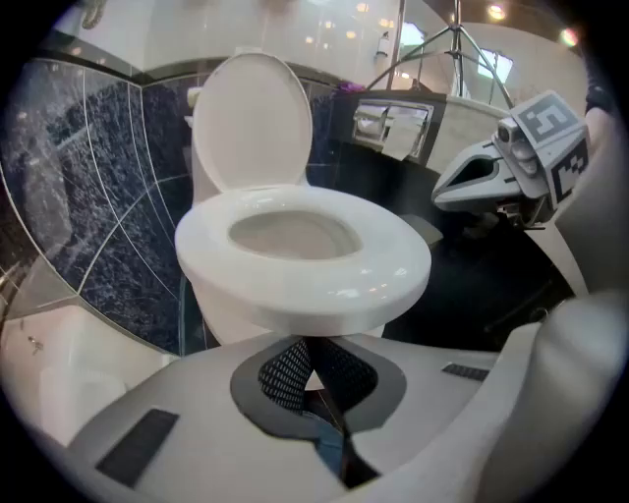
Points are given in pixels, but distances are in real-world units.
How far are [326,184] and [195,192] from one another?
68.8 cm

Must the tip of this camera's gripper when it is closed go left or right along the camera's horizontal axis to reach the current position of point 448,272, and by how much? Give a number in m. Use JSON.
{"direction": "right", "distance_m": 0.665}

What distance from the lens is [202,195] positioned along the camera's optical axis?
401 millimetres

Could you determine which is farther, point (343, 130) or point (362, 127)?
point (343, 130)

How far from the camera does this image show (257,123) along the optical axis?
1.112 ft

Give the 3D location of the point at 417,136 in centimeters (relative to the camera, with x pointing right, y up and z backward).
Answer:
(30.8, 33.0, -31.3)

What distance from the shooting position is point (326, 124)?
1.995ft

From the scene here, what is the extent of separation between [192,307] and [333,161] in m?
1.034

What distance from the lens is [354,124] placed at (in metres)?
0.492

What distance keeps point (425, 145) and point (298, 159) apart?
15.36 inches

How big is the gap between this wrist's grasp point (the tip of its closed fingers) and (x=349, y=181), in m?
0.955

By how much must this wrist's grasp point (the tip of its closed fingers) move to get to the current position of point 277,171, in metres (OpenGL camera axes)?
(-0.113, 0.300, -0.322)

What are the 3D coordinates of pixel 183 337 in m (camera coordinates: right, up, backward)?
(-0.501, -0.347, -0.425)

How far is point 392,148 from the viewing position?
1.296ft

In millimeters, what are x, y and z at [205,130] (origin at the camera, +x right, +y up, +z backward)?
(-278, 317, -281)

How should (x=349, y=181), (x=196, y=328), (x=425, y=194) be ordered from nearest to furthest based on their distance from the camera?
(x=196, y=328) < (x=425, y=194) < (x=349, y=181)

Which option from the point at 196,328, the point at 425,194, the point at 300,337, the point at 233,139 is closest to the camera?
the point at 300,337

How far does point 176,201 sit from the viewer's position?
530 millimetres

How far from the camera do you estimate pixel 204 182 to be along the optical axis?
14.45 inches

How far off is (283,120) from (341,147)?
47.6cm

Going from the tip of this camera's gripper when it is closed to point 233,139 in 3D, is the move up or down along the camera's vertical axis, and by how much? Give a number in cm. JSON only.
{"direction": "up", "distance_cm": 36.0}

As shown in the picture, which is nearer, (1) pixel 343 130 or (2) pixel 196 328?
(2) pixel 196 328

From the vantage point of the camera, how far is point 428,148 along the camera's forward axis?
307mm

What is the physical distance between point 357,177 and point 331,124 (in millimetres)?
358

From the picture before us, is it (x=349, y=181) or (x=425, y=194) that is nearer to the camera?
(x=425, y=194)

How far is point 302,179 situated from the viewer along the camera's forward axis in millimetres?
525

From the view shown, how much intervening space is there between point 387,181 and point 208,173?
0.848 m
